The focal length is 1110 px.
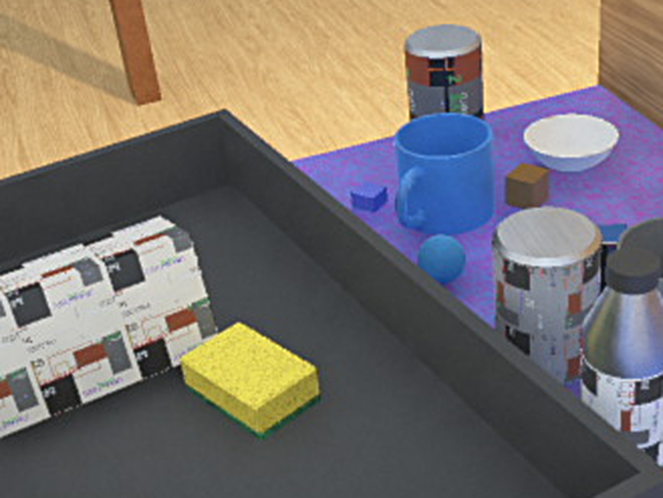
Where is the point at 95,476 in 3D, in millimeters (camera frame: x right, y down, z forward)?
(-159, 154, 751)

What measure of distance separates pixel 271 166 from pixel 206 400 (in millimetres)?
246

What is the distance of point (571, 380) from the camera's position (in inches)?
30.51

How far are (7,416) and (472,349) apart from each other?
0.323 metres

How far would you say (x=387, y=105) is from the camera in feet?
8.624

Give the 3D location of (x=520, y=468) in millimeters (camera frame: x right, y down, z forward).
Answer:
(123, 143, 712)

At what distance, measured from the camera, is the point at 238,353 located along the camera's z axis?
79.7 centimetres

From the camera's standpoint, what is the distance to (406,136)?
3.241 ft

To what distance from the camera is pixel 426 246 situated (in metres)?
0.887

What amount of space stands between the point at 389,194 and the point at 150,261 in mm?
311

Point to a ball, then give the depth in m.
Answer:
(442, 259), 0.878 m

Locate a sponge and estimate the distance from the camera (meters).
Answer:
(250, 380), 0.770 meters

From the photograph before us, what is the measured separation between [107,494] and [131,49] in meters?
2.089

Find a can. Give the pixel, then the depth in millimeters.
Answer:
[547, 285], 729 millimeters

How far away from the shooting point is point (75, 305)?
77.5cm

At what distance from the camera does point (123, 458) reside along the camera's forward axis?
76.3cm

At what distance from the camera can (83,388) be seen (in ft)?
2.590
